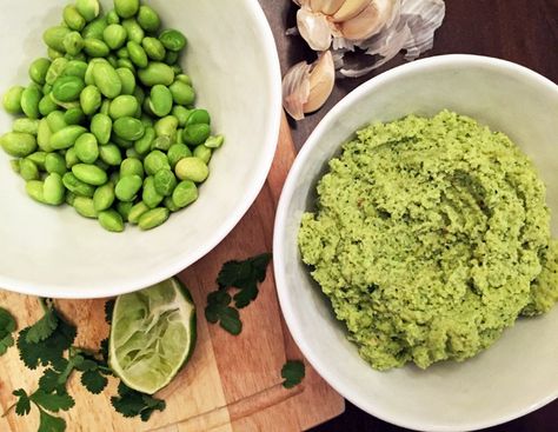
Please tell me how long the garlic clove near (309,86) is. Use a full sentence. Answer: Along its longest axis, the garlic clove near (309,86) measures 0.03 metres.
What's the biggest dimension of the cilantro sprig near (243,294)? Use a full sentence. Answer: The estimate for the length of the cilantro sprig near (243,294) is 0.04 metres.
Straight-line distance, the garlic clove near (309,86) to the squeezed lime half near (152,336)? Use a full sentence. Answer: The Euclidean distance from the garlic clove near (309,86) to the squeezed lime half near (152,336) measures 0.14 metres.
Planning a pinch grasp on the squeezed lime half near (152,336): how wide is it? Use a full sentence. Answer: A gripper closing on the squeezed lime half near (152,336) needs an opening of about 0.04 metres.
0.01 metres wide hole, the cilantro leaf near (47,347) pass or not
True or false? Answer: false
How wide do my fingers need to spread to hold the garlic clove near (309,86)? Use a full sentence. Answer: The span of the garlic clove near (309,86) from edge to edge is 0.02 metres.
